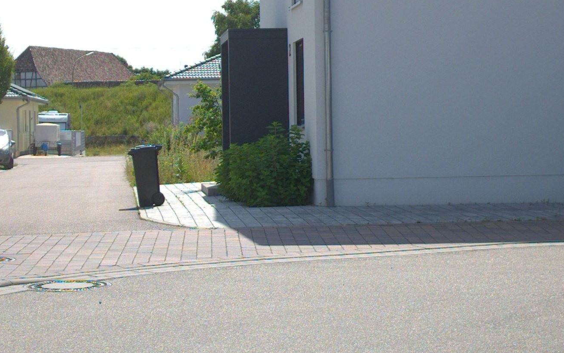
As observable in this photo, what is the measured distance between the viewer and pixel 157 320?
1112 centimetres

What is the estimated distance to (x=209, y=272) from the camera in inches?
557

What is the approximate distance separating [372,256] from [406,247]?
80 centimetres

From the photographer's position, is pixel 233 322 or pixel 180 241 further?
pixel 180 241

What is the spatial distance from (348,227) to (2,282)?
612cm

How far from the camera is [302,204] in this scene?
21.8 meters

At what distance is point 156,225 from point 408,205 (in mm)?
4208

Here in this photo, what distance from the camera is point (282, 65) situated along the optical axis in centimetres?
2487

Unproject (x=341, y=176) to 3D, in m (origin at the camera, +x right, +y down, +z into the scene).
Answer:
(0.86, -0.01, 21.32)

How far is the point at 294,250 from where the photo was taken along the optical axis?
53.0ft

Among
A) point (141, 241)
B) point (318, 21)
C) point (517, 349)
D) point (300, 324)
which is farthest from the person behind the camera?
point (318, 21)

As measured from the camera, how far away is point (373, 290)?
12.9 meters

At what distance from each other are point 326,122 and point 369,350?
475 inches

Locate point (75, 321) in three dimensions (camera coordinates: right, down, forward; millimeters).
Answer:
(-1566, 1090, 11137)

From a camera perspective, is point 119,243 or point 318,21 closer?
point 119,243

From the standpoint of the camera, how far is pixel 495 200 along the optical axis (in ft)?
71.2

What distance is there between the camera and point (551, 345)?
33.1 ft

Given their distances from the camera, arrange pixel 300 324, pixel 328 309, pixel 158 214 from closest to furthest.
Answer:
1. pixel 300 324
2. pixel 328 309
3. pixel 158 214

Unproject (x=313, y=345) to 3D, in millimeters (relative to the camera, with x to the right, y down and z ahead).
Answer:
(217, 1142, 10072)

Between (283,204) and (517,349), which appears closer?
(517,349)

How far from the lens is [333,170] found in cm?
2143

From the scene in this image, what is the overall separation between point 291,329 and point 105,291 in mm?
2747

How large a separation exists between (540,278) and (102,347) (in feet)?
17.2
